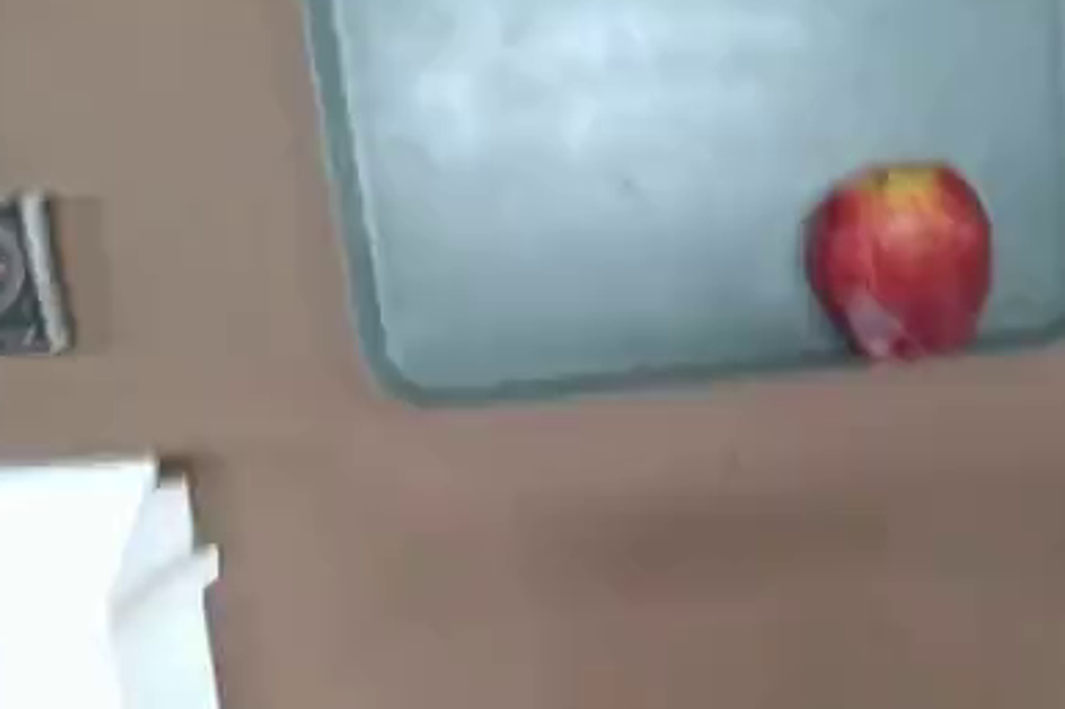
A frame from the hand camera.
camera range to the red apple (inches): 18.1
width of the red apple in scene (inches): 3.0
